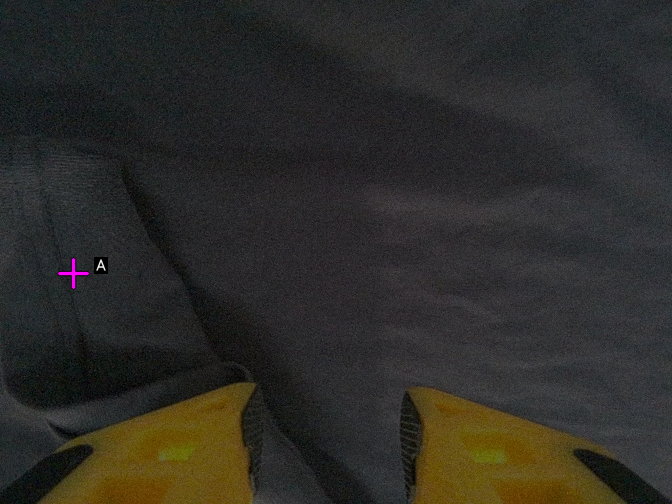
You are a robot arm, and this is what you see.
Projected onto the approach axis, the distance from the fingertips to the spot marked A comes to 38 mm.
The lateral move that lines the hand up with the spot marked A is 78 mm left.
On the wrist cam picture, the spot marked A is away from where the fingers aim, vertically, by 13 mm up.
